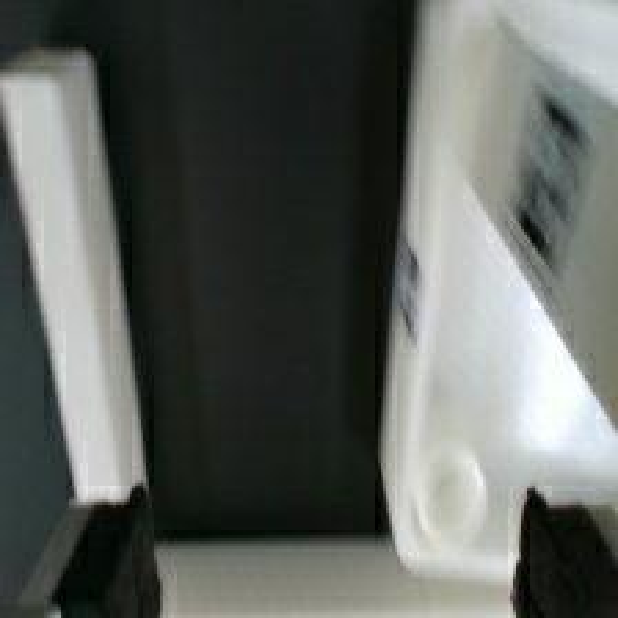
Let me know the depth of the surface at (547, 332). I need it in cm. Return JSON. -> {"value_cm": 22.7}
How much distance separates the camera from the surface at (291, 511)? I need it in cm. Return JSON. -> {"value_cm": 25.7}
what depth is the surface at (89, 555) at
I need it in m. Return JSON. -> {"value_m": 0.071}
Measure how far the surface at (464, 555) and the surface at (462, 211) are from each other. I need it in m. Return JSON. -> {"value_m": 0.106}
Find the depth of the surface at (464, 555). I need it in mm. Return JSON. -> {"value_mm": 236}
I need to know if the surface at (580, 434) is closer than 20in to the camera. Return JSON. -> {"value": true}
